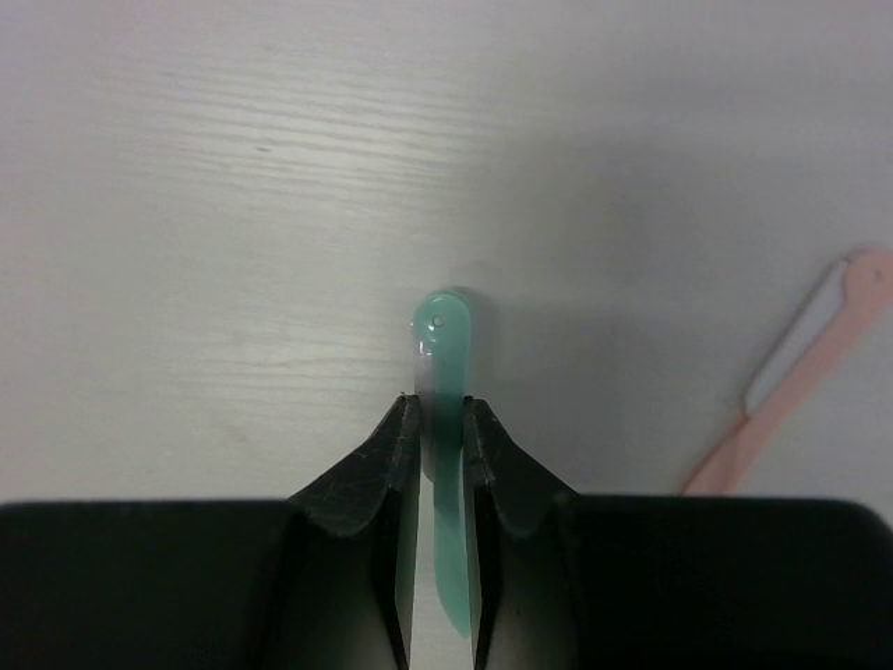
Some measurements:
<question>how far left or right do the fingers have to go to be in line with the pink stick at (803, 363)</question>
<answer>10.0 cm to the right</answer>
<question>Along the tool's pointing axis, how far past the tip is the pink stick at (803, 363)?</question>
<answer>1.1 cm</answer>
